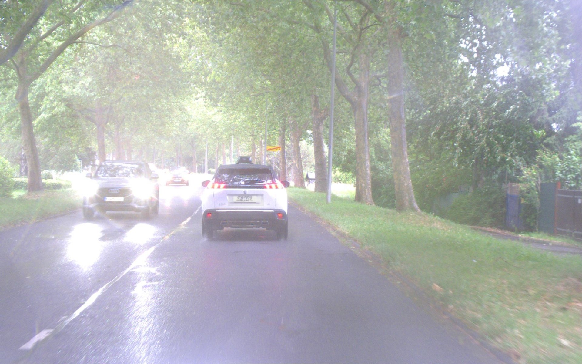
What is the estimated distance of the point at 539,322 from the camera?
30.7 feet

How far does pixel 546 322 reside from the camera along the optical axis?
368 inches

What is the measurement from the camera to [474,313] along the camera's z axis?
999cm

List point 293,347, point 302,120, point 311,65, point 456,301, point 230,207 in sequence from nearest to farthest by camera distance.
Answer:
1. point 293,347
2. point 456,301
3. point 230,207
4. point 311,65
5. point 302,120

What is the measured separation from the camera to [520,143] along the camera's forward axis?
139ft

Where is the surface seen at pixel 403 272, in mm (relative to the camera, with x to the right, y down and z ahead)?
(1586, 1303, 14400)

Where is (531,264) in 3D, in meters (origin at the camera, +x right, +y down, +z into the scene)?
(3.46, 1.21, 14.82)

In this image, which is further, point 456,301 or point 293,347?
point 456,301

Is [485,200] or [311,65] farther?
[311,65]

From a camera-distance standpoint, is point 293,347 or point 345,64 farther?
point 345,64

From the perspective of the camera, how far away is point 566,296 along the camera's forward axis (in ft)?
36.8

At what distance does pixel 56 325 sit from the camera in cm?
946

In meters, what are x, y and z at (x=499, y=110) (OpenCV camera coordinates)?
(8.61, -2.77, 42.58)

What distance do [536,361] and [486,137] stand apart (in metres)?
34.2

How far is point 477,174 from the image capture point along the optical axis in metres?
47.3

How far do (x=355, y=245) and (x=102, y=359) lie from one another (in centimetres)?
1177

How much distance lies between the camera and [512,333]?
8714 mm

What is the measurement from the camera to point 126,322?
970cm

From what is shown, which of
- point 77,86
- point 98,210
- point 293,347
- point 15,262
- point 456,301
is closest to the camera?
point 293,347

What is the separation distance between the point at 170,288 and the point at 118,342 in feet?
12.4

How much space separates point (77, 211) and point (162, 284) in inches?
762

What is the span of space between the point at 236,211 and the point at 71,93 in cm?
5060

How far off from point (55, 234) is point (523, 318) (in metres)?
13.1
